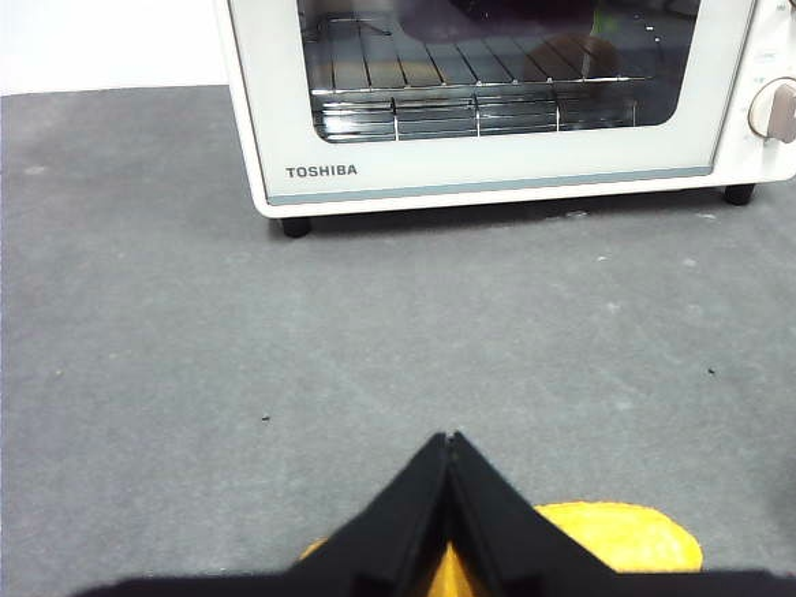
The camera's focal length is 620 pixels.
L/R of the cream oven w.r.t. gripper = right
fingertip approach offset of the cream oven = 29.9 cm
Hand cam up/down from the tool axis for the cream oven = up
